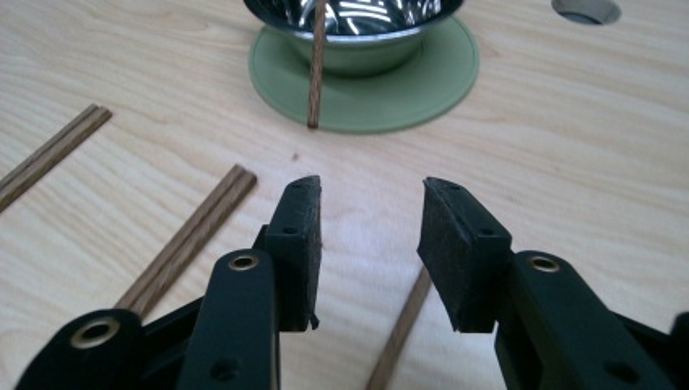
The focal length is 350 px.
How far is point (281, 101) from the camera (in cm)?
22.5
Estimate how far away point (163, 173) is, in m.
0.20
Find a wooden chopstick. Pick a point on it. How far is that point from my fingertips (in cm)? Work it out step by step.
Where the fingertips would meet: at (371, 215), depth ≈ 11.2 cm
Wooden chopstick: at (199, 228), depth ≈ 17.3 cm
Forward = object depth − fingertip depth = 17.3 − 11.2 = 6.1 cm
Right of the fingertips ≈ -8.0 cm
Down from the fingertips ≈ 1.0 cm
Total distance = √(forward² + right² + down²) = √(6.1² + (-8.0)² + 1.0²) = 10.1 cm
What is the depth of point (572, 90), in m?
0.23
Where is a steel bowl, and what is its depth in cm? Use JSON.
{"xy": [384, 46], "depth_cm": 19.4}
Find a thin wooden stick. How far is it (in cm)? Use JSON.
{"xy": [384, 369], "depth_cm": 14.0}
